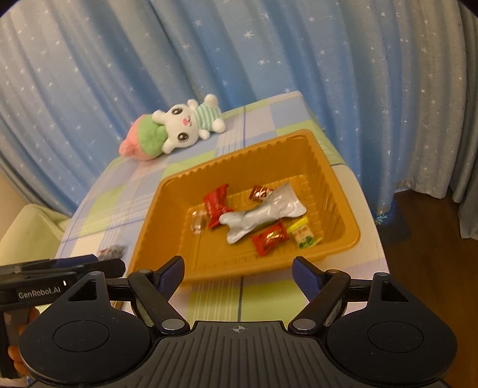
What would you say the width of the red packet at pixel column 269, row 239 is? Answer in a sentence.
Side to side, the width of the red packet at pixel column 269, row 239 is about 1.0 in.

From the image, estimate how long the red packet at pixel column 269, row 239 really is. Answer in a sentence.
At full length, the red packet at pixel column 269, row 239 measures close to 1.8 in.

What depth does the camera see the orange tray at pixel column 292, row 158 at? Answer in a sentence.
In this image, the depth of the orange tray at pixel column 292, row 158 is roughly 13.4 in.

